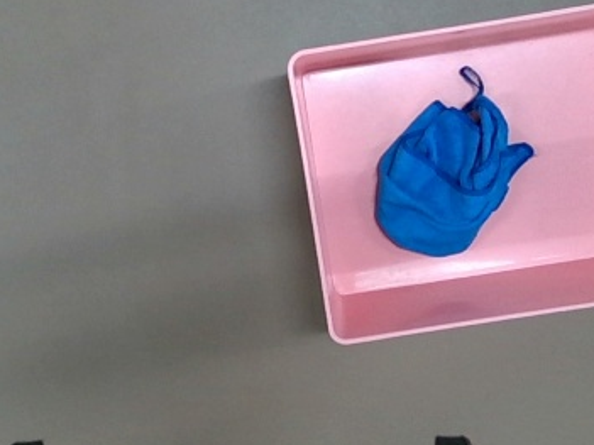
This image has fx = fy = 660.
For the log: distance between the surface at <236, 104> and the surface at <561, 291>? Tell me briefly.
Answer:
It's about 33.7 cm.
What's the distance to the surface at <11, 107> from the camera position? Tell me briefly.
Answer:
Its depth is about 61.1 cm.
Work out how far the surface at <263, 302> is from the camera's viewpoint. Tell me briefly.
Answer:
Close to 64.6 cm.
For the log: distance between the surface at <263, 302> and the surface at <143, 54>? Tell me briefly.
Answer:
Around 26.2 cm, point to point.
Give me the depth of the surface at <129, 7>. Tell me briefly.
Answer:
Its depth is about 59.4 cm.
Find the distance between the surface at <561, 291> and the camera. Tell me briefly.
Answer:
57.7 cm, roughly.
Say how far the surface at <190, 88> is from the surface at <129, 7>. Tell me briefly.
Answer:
That's roughly 9.2 cm.
